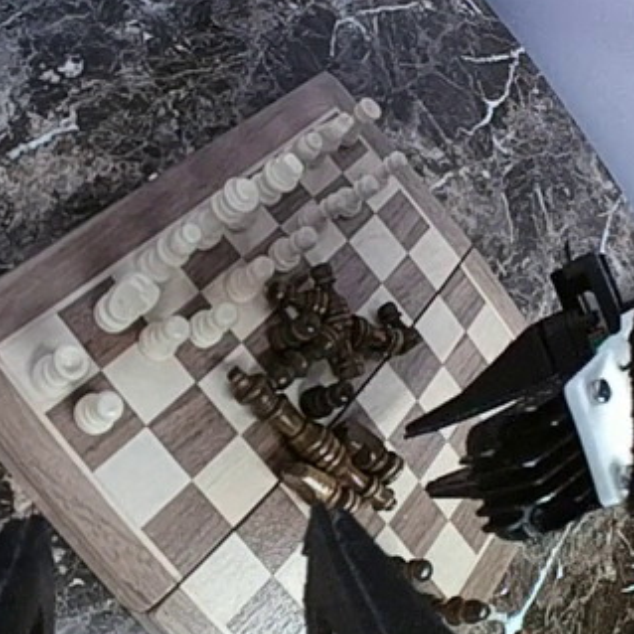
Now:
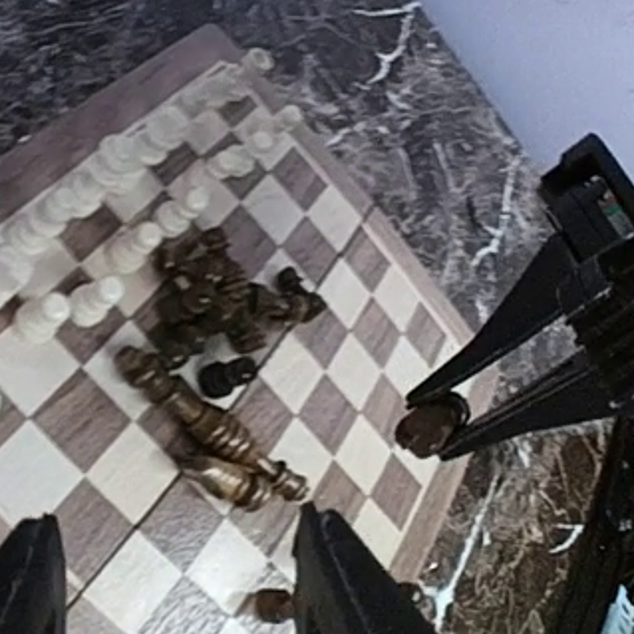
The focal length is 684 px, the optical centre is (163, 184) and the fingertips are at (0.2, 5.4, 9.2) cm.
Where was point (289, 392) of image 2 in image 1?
[382, 417]
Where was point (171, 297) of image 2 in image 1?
[281, 324]
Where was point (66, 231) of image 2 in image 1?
[189, 262]
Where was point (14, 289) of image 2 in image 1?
[142, 310]
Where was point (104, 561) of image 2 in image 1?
[202, 557]
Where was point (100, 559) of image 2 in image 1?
[199, 555]
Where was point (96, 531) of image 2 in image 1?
[198, 530]
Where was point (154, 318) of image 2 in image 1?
[264, 343]
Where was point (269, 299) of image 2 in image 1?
[369, 331]
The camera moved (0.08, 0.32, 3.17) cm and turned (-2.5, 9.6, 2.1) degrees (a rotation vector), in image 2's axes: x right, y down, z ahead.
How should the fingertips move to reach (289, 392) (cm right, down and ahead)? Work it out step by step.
In image 1: (382, 417)
Lens distortion: too large to triangulate
Depth by eye ≈ 30.0 cm
Right of the camera ≈ 5.8 cm
Down from the camera ≈ 9.5 cm
Offset = (right, down, depth) - fingertips = (5.8, 9.5, 30.0) - (0.2, 5.4, 9.2) = (5.6, 4.1, 20.8) cm
Would the fingertips close on that exact spot? no
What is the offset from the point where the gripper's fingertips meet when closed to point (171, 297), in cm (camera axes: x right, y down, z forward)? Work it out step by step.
In image 1: (281, 324)
Lens distortion: small
Without the rotation = (281, 324) rotated by (2.5, -9.6, -2.1) degrees = (169, 289)
Parallax in y = 289 - 297 = -8 px, too small to triangulate
Depth by eye ≈ 28.1 cm
Right of the camera = (x - centre x) · depth / focal length = (171 - 163) · 28.1 / 684 = 0.3 cm
Down from the camera = (y - centre y) · depth / focal length = (297 - 184) · 28.1 / 684 = 4.6 cm
Offset = (right, down, depth) - fingertips = (0.3, 4.6, 28.1) - (0.2, 5.4, 9.2) = (0.1, -0.8, 18.9) cm
Would the fingertips close on that exact spot? no
